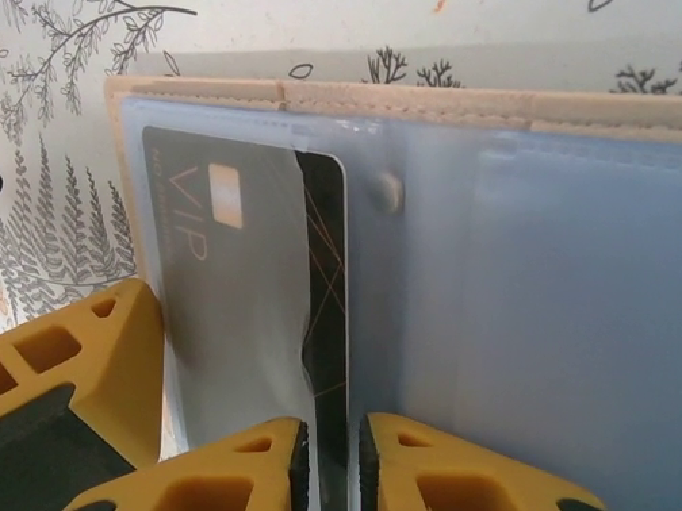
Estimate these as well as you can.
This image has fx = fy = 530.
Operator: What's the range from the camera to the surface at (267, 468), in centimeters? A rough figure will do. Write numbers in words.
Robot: Seven centimetres
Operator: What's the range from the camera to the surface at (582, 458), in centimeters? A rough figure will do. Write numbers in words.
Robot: Eight centimetres
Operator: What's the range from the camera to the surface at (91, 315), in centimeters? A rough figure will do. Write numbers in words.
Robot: Eleven centimetres
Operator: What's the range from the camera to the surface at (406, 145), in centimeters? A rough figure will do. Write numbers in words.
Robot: Eight centimetres
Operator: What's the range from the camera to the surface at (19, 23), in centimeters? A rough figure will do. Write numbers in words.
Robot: Sixteen centimetres
